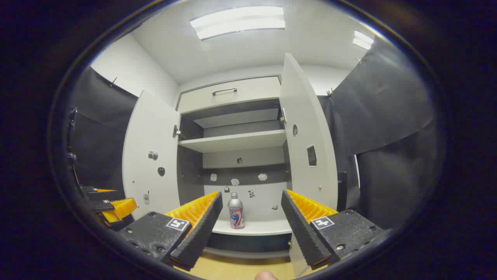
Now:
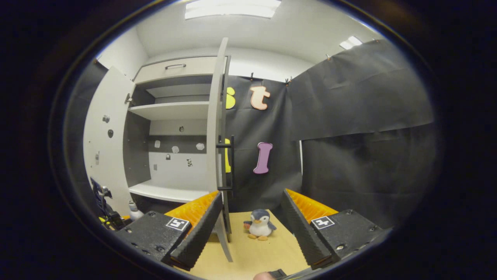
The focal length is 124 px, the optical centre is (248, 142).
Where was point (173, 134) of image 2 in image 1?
[230, 167]
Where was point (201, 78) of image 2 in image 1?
[257, 104]
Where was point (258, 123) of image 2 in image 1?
hidden
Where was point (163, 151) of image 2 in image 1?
[220, 184]
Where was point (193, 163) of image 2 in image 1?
[255, 194]
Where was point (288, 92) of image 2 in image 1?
[333, 105]
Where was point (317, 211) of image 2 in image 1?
on the gripper
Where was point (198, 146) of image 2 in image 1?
[260, 177]
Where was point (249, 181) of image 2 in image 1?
hidden
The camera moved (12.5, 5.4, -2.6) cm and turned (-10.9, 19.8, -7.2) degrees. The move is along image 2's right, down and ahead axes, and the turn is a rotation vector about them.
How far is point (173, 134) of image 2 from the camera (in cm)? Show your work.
Same point in image 1: (230, 167)
Lens distortion: too large to triangulate
Estimated depth ≈ 65.6 cm
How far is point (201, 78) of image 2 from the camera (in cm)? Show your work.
Same point in image 1: (257, 104)
Lens distortion: too large to triangulate
Estimated depth ≈ 48.4 cm
